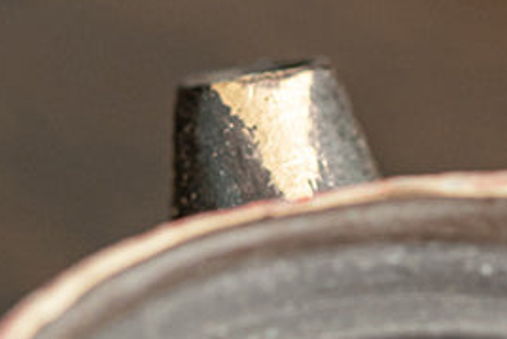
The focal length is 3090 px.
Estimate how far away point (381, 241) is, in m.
0.177
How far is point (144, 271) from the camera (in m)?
0.172
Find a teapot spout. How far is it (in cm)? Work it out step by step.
Position in the image: (265, 137)
Edges: (174, 152), (356, 124)
Apparent size = √((356 − 174)² + (152 − 124)²) = 184 px
True size ≈ 1.2 cm
Depth = focal length × true size / apparent size = 3090 × 1.2 / 184 = 20.2 cm
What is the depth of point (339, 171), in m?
0.200
